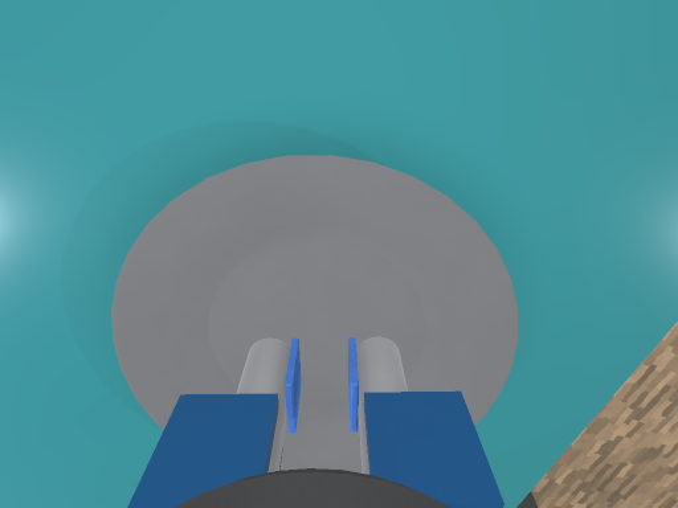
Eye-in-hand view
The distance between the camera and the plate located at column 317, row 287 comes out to 27.1 cm.
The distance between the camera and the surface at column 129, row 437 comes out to 33.1 cm.
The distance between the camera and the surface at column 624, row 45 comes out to 21.7 cm.
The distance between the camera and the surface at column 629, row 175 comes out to 24.6 cm.
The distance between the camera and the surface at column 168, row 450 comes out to 8.7 cm.
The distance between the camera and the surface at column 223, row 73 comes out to 22.1 cm.
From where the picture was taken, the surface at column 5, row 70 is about 21.9 cm away.
